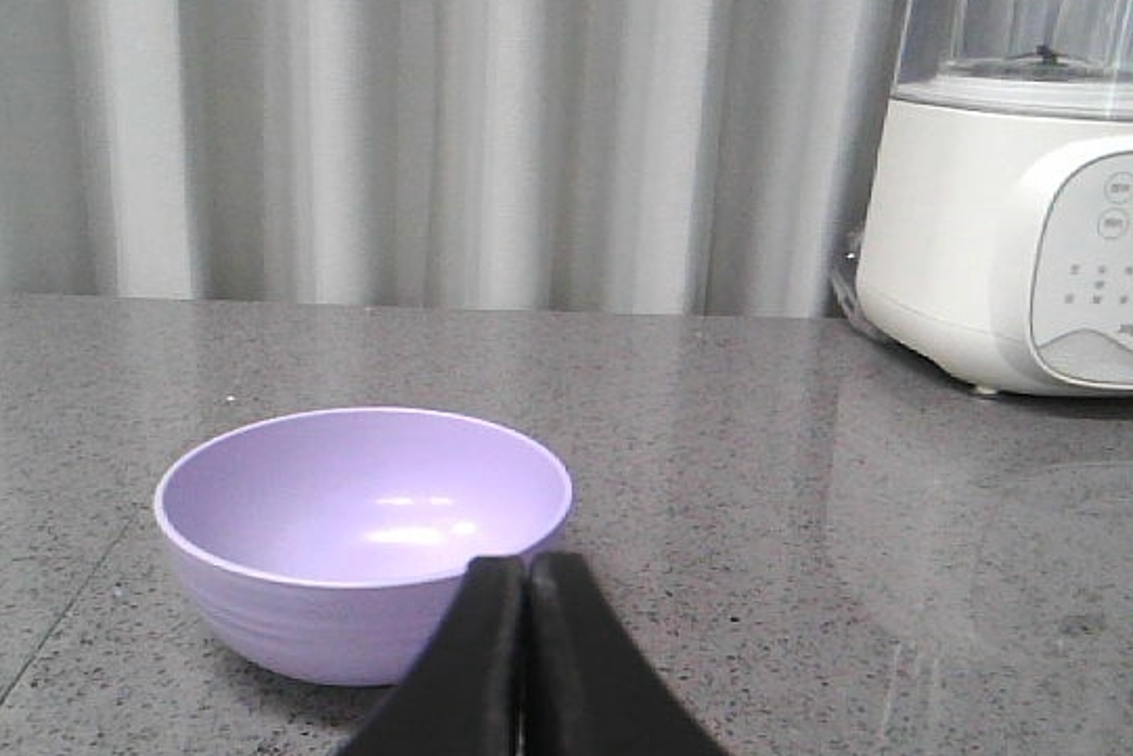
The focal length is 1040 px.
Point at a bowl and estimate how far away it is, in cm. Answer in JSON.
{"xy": [325, 530], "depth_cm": 38.9}
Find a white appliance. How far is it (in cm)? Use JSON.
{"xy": [1031, 252], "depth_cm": 56.5}
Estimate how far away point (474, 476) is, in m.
0.392
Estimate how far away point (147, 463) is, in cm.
49.0
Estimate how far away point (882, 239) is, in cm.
68.4
